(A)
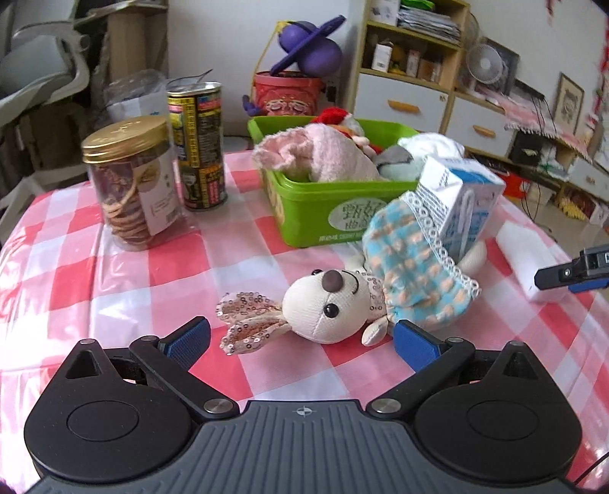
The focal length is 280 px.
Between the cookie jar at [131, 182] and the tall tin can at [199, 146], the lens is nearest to the cookie jar.
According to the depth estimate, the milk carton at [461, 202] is 17.6 cm from the camera.
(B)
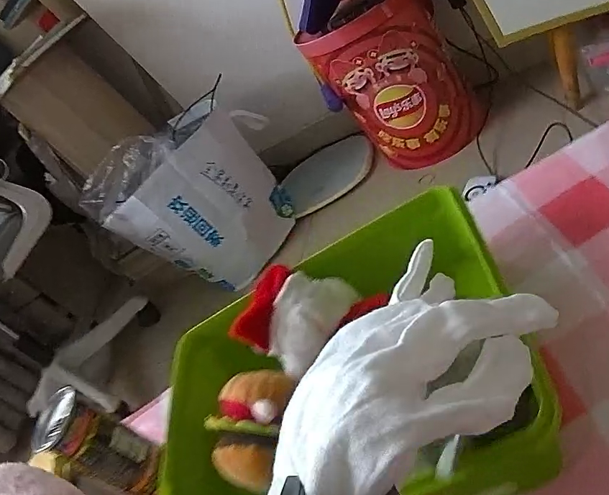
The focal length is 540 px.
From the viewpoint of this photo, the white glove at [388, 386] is 12.8 cm away.
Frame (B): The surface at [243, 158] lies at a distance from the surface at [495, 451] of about 102.4 cm.
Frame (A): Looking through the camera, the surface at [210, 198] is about 28.5 cm away.
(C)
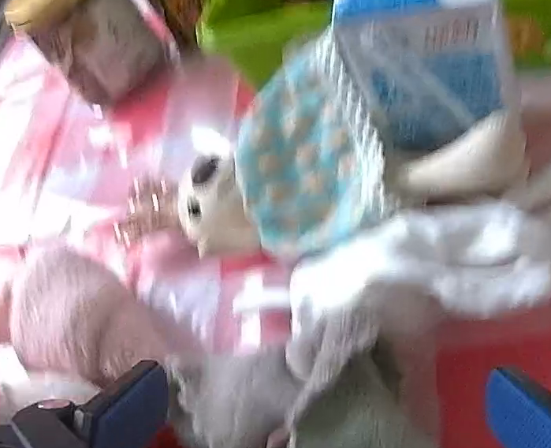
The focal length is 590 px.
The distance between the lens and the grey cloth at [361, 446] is 17.9 cm.
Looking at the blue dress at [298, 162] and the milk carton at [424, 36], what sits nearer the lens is the milk carton.
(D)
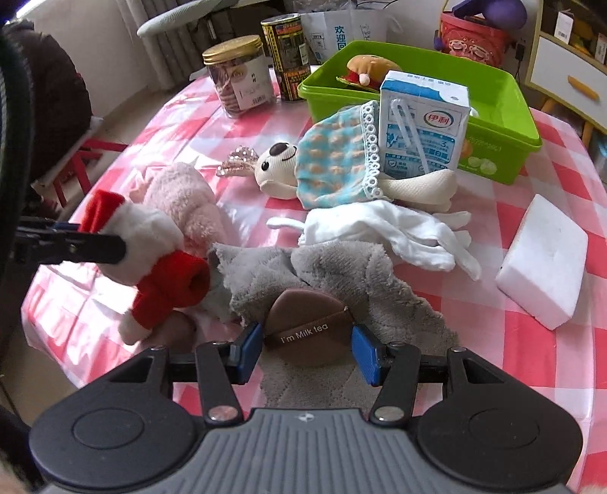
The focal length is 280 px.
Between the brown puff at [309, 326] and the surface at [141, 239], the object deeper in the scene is the surface at [141, 239].
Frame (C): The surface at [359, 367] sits 19.3 cm from the camera.
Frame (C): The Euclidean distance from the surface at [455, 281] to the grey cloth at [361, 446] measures 6.3 cm.
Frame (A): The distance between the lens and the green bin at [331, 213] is 23.4 cm.
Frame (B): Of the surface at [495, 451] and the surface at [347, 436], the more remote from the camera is the surface at [495, 451].
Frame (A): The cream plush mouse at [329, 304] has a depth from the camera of 14.8 cm.
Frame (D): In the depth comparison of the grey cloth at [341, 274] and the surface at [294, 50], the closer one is the grey cloth at [341, 274].
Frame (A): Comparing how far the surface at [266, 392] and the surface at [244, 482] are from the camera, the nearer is the surface at [244, 482].
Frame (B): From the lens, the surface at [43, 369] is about 127.6 cm away.
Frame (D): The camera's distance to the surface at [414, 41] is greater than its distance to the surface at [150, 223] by 74.3 cm.
